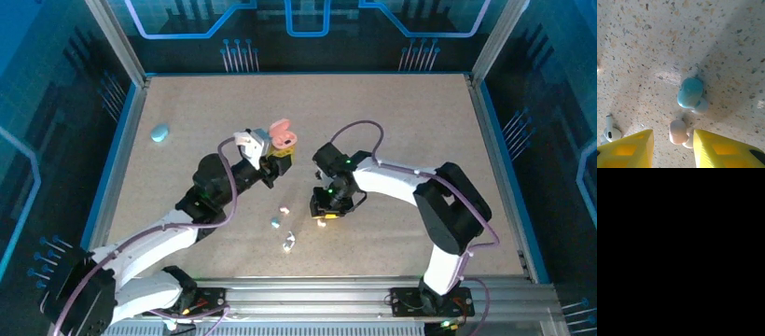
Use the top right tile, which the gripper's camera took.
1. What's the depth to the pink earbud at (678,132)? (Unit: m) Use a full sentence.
The camera sees the pink earbud at (678,132) at a depth of 0.106 m.
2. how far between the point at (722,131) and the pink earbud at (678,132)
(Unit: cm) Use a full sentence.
The point at (722,131) and the pink earbud at (678,132) sit about 3.3 cm from each other.
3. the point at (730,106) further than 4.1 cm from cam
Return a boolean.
True
